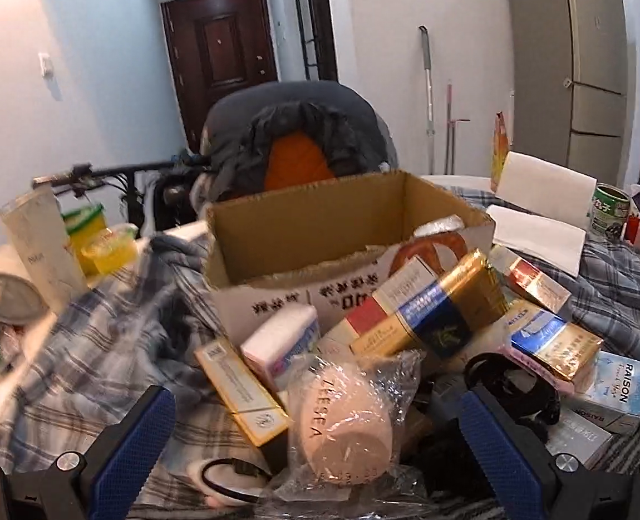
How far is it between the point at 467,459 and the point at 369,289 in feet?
0.440

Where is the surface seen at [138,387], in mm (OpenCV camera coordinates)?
(-135, 92, 215)

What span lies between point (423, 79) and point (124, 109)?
1.733 m

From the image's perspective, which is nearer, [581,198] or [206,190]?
[581,198]

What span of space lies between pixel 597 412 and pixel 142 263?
43.6 centimetres

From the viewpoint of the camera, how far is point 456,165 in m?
1.730

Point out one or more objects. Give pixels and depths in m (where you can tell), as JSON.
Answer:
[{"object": "clear plastic bag", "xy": [346, 427]}, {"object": "grey jacket", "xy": [295, 137], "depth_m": 0.762}, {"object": "open cardboard box", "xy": [318, 238], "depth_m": 0.352}, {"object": "white tumbler", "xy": [39, 249], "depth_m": 0.307}]

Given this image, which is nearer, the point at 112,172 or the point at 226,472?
the point at 226,472

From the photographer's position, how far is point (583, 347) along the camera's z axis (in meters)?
0.177

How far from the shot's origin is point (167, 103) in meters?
2.989

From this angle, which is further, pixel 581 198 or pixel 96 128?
pixel 96 128

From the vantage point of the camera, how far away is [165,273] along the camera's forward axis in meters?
0.361

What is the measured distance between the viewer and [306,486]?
4.87 inches

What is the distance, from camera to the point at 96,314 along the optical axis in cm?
31.5

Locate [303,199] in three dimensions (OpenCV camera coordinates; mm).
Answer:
(-16, -59, 326)

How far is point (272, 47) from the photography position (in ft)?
11.348

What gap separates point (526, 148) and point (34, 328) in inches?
84.65

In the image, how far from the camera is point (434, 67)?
4.714 feet
